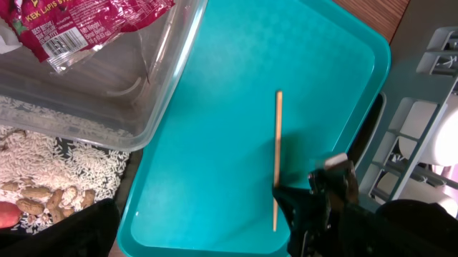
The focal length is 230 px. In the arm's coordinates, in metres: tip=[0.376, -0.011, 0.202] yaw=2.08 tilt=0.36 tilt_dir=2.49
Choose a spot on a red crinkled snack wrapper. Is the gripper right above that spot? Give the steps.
Red crinkled snack wrapper: at (59, 27)
Going straight down, the gripper lands at: (173, 106)
Offset right in the image ≈ -0.094 m
Offset up in the image ≈ 0.081 m
Image right, in the arm's axes = (cos(yaw), sin(yaw)) = (cos(2.08), sin(2.08)) = (-0.487, 0.873)
Image up, in the arm's axes = (-sin(yaw), cos(yaw)) = (-0.873, -0.487)
Move = offset right × image right + offset up × image up = -0.094 × (-0.487, 0.873) + 0.081 × (-0.873, -0.487) = (-0.025, -0.122) m
Goal = tip + move = (0.376, -0.011) + (-0.025, -0.122) = (0.351, -0.133) m
Distance to move = √((-0.025)² + (-0.122)²) = 0.125 m
Lined up (within 0.02 m)? 0.125 ≥ 0.02, so no
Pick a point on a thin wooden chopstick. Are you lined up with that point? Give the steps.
Thin wooden chopstick: at (279, 106)
Going straight down, the gripper lands at: (173, 106)
Offset right in the image ≈ 0.145 m
Offset up in the image ≈ -0.010 m
Image right, in the arm's axes = (cos(yaw), sin(yaw)) = (cos(2.08), sin(2.08)) = (-0.487, 0.873)
Image up, in the arm's axes = (-sin(yaw), cos(yaw)) = (-0.873, -0.487)
Move = offset right × image right + offset up × image up = 0.145 × (-0.487, 0.873) + (-0.010) × (-0.873, -0.487) = (-0.062, 0.131) m
Goal = tip + move = (0.376, -0.011) + (-0.062, 0.131) = (0.314, 0.120) m
Distance to move = √((-0.062)² + 0.131²) = 0.145 m
Lined up (within 0.02 m)? 0.145 ≥ 0.02, so no
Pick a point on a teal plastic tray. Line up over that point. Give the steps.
Teal plastic tray: at (291, 46)
Going straight down, the gripper lands at: (173, 106)
Offset right in the image ≈ 0.155 m
Offset up in the image ≈ 0.071 m
Image right, in the arm's axes = (cos(yaw), sin(yaw)) = (cos(2.08), sin(2.08)) = (-0.487, 0.873)
Image up, in the arm's axes = (-sin(yaw), cos(yaw)) = (-0.873, -0.487)
Move = offset right × image right + offset up × image up = 0.155 × (-0.487, 0.873) + 0.071 × (-0.873, -0.487) = (-0.137, 0.101) m
Goal = tip + move = (0.376, -0.011) + (-0.137, 0.101) = (0.239, 0.090) m
Distance to move = √((-0.137)² + 0.101²) = 0.170 m
Lined up before the move (within 0.02 m)? 0.170 ≥ 0.02, so no
